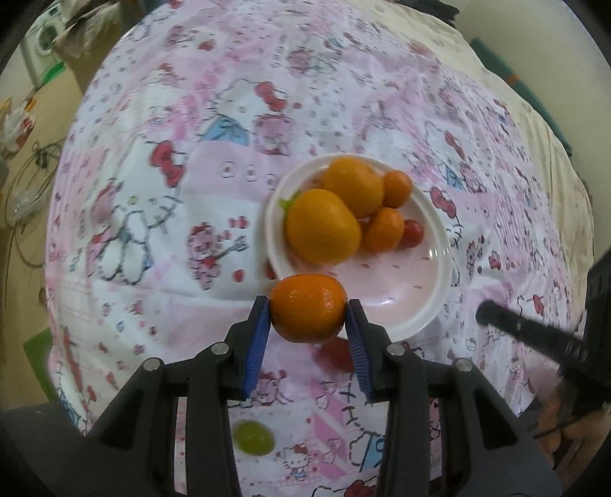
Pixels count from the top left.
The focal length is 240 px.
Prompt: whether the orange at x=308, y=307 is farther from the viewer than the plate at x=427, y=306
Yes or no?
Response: no

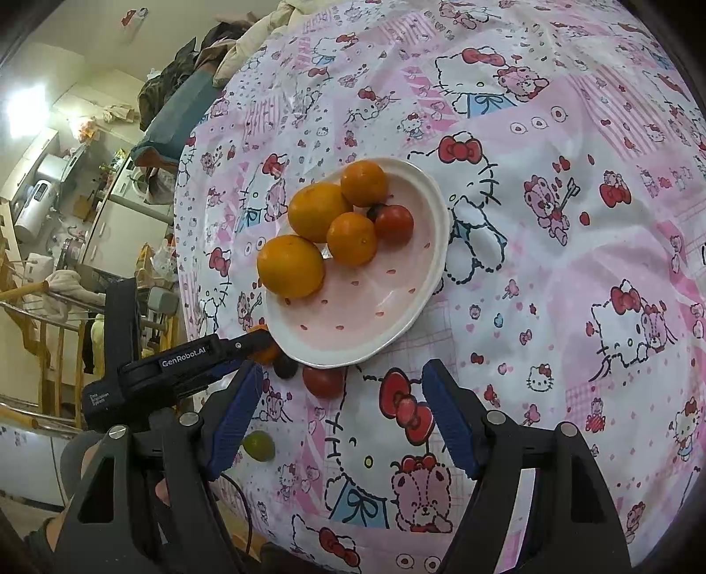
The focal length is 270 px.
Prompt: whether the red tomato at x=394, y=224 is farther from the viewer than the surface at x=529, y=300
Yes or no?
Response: yes

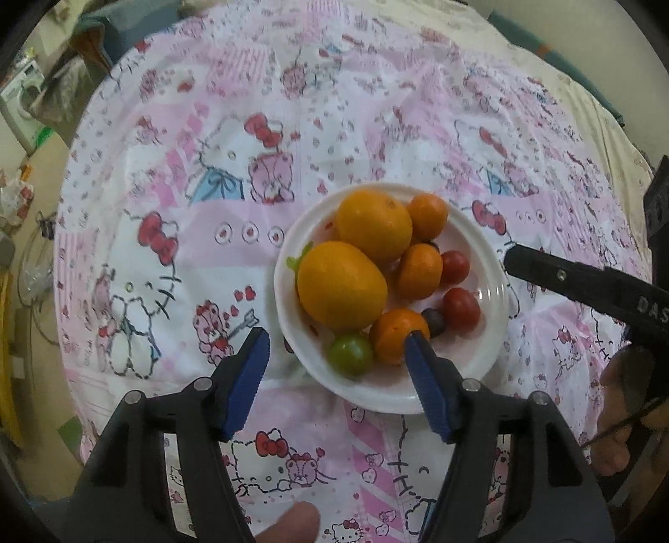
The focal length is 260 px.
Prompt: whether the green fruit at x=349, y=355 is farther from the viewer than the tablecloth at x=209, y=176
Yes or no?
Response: no

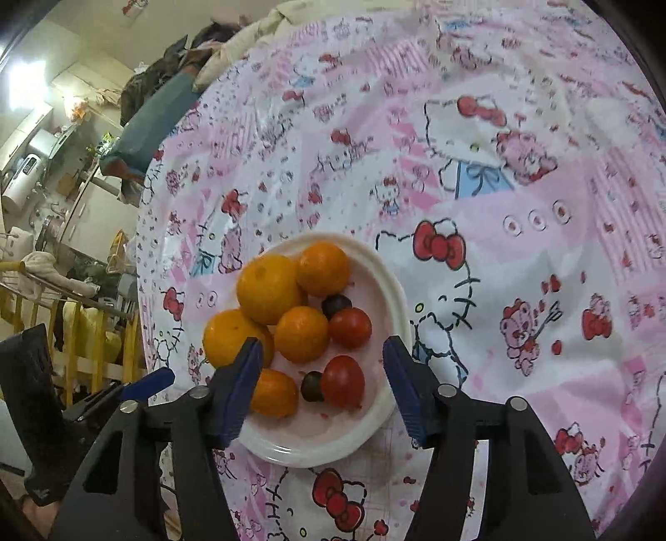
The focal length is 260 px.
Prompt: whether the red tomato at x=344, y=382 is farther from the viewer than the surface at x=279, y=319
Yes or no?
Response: no

